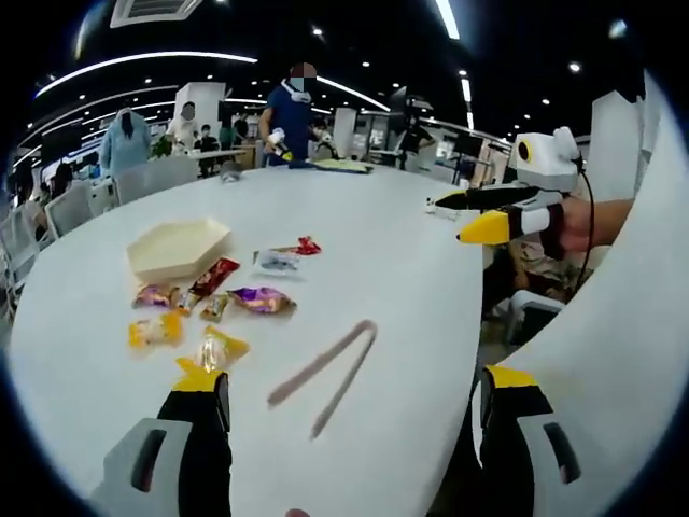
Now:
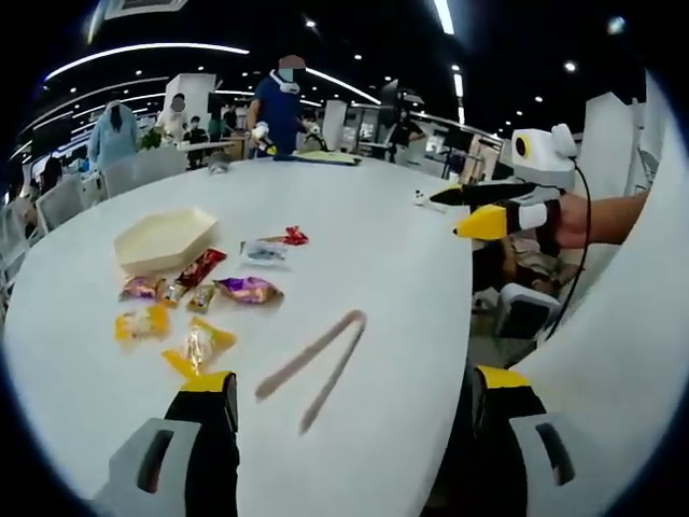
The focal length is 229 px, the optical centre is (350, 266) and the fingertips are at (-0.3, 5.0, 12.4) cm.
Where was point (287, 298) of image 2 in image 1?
[300, 308]
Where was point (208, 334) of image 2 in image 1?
[222, 342]
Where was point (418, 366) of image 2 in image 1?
[427, 373]
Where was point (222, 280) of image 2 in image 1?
[235, 290]
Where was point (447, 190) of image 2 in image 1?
[450, 195]
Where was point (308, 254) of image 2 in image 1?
[320, 264]
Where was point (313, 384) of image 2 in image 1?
[325, 391]
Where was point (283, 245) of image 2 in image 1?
[295, 255]
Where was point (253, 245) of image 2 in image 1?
[266, 254]
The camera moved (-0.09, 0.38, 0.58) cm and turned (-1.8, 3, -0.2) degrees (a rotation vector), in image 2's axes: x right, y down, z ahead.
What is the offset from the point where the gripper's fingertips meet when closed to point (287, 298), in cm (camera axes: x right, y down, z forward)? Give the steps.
Same point in image 1: (300, 308)
Lens distortion: small
Corrected for the turn = (300, 308) rotated by (1.8, -3, 0.2) degrees = (287, 301)
Disparity in y = 301 - 298 = 3 px, too small to triangulate
Depth by eye ≈ 26.6 cm
Right of the camera ≈ -7.5 cm
Down from the camera ≈ 3.9 cm
Offset = (right, down, depth) - fingertips = (-7.5, 3.9, 26.6) - (-0.3, 5.0, 12.4) = (-7.2, -1.1, 14.2) cm
Is that point where the fingertips would close? no
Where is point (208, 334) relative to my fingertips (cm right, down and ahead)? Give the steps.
Same point in image 1: (222, 342)
Lens distortion: too large to triangulate
Depth by eye ≈ 17.8 cm
Right of the camera ≈ -13.4 cm
Down from the camera ≈ 6.4 cm
Offset = (right, down, depth) - fingertips = (-13.4, 6.4, 17.8) - (-0.3, 5.0, 12.4) = (-13.1, 1.4, 5.4) cm
Is that point where the fingertips would close? no
